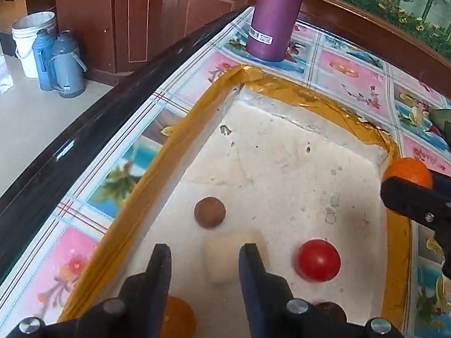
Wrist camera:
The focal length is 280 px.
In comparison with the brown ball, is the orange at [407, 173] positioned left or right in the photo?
right
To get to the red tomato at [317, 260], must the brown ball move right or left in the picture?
right
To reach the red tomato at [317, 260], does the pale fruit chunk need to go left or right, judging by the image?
right
